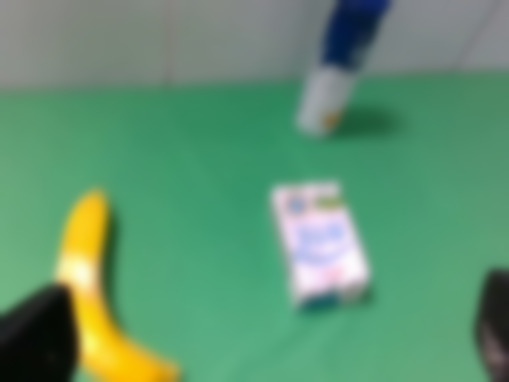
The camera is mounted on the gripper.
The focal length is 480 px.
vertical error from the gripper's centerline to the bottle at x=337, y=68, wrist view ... up: 0.7 centimeters
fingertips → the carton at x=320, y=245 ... 27.5 centimeters
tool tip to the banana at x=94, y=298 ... 26.0 centimeters
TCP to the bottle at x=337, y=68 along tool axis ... 35.3 centimeters
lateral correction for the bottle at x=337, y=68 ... right: 7.2 centimeters
